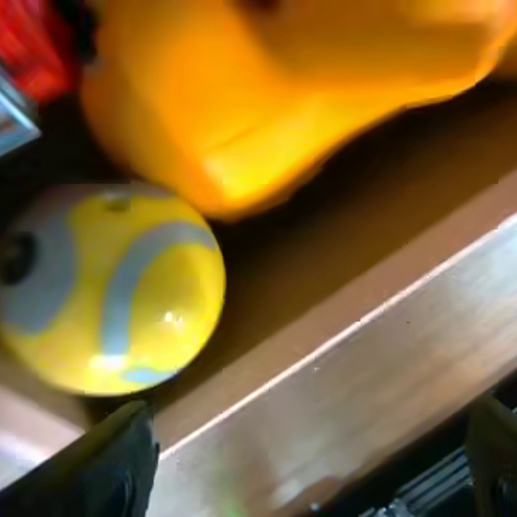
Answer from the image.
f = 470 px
wrist view, how much up or down to line the jaws with the yellow toy at <108, 275>? -> Up 26 millimetres.
How far away does the yellow toy at <108, 275> sit from the point where this was shot? -> ~98 millimetres.
what's the side-to-side gap from the fingers to the yellow toy at <108, 275> -> Left 43 millimetres.
